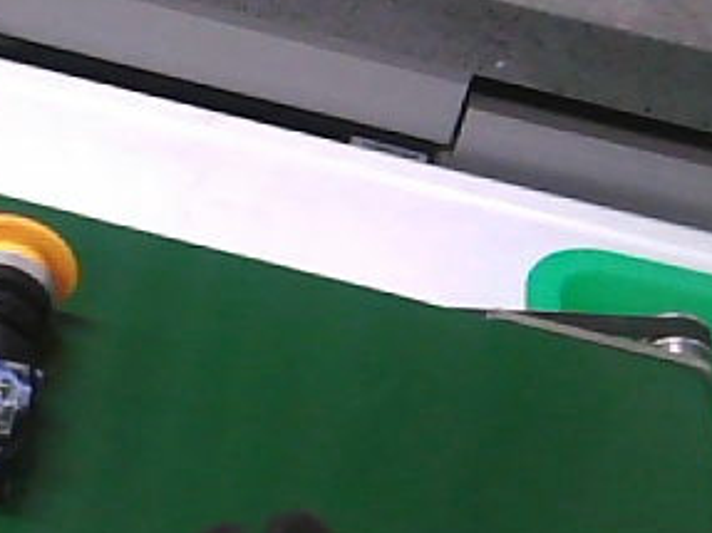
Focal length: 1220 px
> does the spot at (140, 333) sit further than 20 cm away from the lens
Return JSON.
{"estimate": true}
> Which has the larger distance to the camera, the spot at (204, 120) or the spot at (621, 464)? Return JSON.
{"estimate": "spot at (204, 120)"}
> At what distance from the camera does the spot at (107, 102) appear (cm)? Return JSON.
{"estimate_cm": 57.0}
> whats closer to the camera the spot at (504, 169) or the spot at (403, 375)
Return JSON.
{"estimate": "spot at (403, 375)"}
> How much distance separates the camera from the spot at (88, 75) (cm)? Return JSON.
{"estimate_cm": 58.9}
